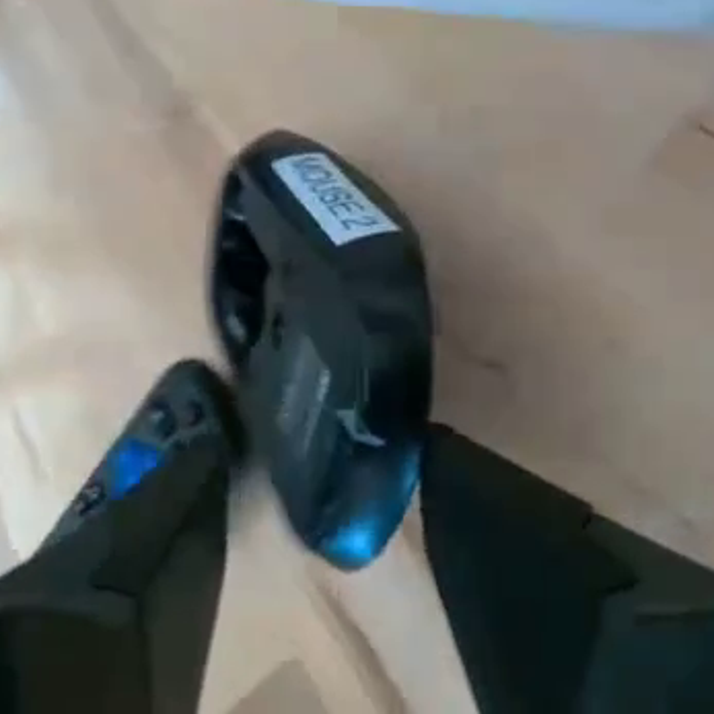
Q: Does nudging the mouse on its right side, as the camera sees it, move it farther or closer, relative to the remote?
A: closer
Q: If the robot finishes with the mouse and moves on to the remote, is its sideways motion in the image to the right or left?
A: left
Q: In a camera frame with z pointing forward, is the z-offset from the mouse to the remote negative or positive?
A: positive
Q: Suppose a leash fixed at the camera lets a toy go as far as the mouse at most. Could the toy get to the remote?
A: no
